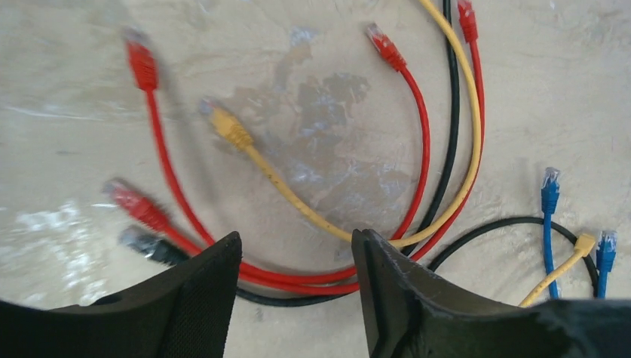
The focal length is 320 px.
Estimate the distance from the camera to the spot at pixel <163, 201>. Give it in mm. Answer: 217 millimetres.
Depth estimate for the spot at pixel <571, 270>, please. Give it in mm. Answer: 329 millimetres.
Find the distance between the spot at pixel <405, 303> and the camera. Give it in mm. Answer: 78 millimetres.
